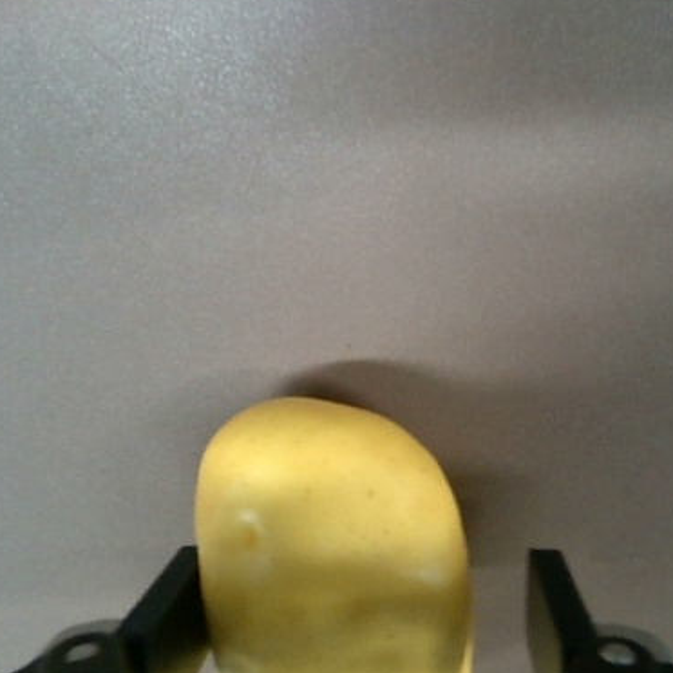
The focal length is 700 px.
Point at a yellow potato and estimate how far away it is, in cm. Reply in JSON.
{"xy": [333, 561], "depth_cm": 12.6}
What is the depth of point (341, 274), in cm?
14.2
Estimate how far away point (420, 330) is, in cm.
14.5
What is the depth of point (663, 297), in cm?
13.6
